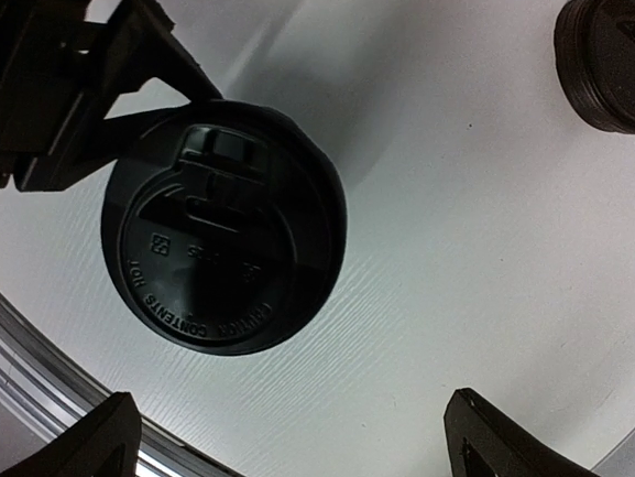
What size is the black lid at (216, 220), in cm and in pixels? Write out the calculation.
Real span ≈ 8.2 cm
Endpoints: (139, 143), (311, 316)
Apparent span = sqrt((311 - 139)^2 + (316 - 143)^2) = 244 px
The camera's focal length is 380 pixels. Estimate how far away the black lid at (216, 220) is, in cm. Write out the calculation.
Distance = focal length * real span / apparent span = 380 * 8.2 / 244 = 12.8 cm
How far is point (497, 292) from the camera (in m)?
0.22
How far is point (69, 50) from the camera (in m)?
0.07
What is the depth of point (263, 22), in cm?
19.0
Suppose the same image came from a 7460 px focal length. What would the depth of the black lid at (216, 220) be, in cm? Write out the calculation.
Distance = focal length * real span / apparent span = 7460 * 8.2 / 244 = 250.7 cm
